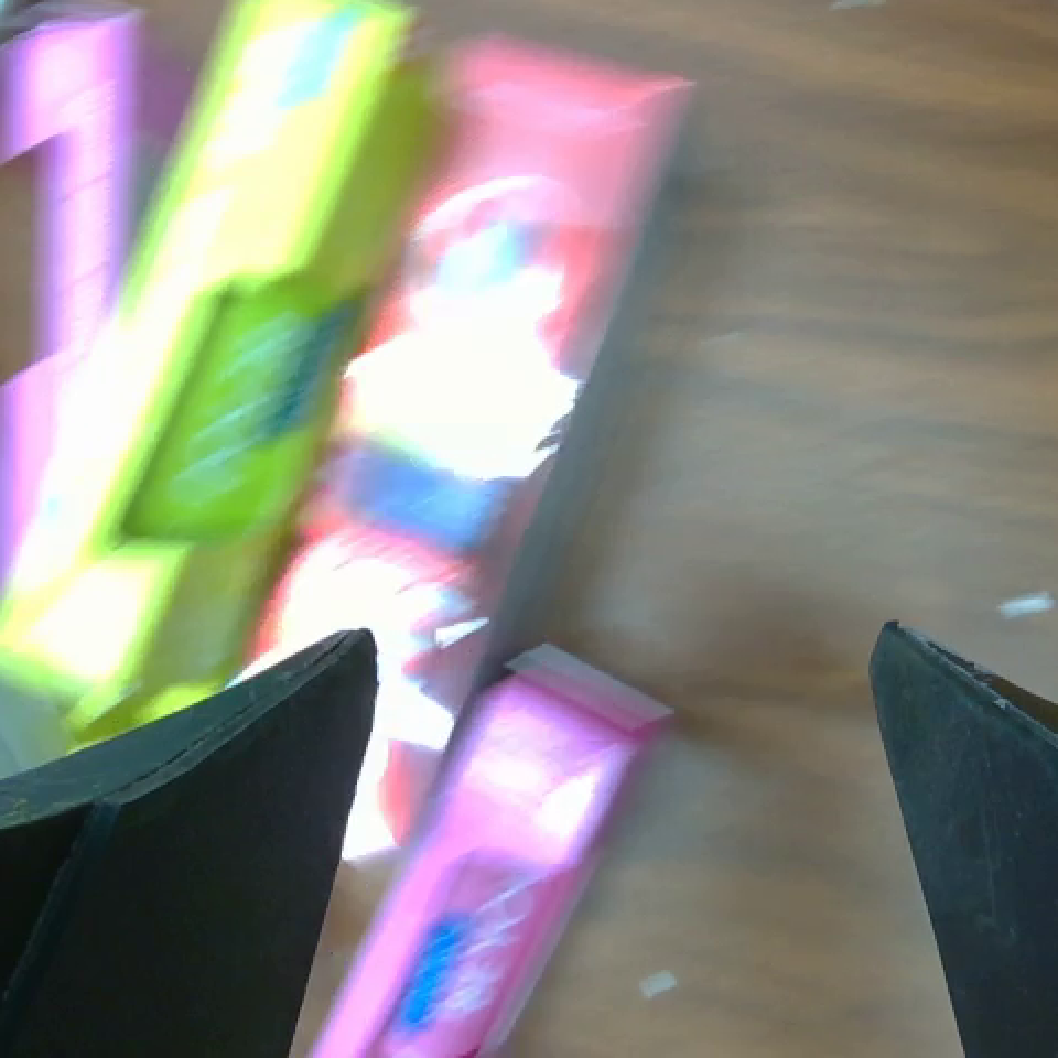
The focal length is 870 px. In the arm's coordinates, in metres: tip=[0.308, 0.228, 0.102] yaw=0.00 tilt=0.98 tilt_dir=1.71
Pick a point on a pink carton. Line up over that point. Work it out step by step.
Pink carton: pixel (483, 898)
Where the gripper would land: (688, 636)
Offset right in the image ≈ -0.048 m
Offset up in the image ≈ -0.064 m
Image right, in the arm's axes = (cos(yaw), sin(yaw)) = (cos(0.00), sin(0.00)) = (1.000, 0.000)
Image up, in the arm's axes = (-sin(yaw), cos(yaw)) = (0.000, 1.000)
Move = offset right × image right + offset up × image up = -0.048 × (1.000, 0.000) + (-0.064) × (0.000, 1.000) = (-0.048, -0.064) m
Goal = tip + move = (0.308, 0.228) + (-0.048, -0.064) = (0.260, 0.164) m
Length of the move = √((-0.048)² + (-0.064)²) = 0.080 m
Lined up to begin with (within 0.02 m)? 0.080 ≥ 0.02, so no
